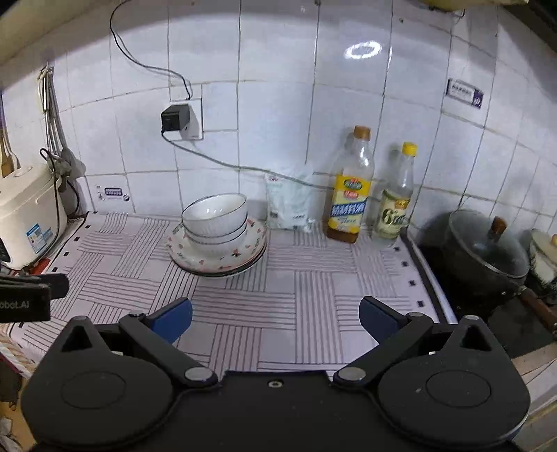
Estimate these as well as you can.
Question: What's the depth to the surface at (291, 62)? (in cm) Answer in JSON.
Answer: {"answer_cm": 41.8}

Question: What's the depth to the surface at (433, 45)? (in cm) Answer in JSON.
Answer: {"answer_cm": 35.5}

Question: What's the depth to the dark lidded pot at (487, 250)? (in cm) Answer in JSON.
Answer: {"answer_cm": 45.6}

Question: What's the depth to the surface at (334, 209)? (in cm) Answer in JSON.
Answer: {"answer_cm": 55.1}

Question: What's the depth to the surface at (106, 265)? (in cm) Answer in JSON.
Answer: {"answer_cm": 48.4}

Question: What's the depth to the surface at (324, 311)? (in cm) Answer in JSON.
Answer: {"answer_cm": 43.3}

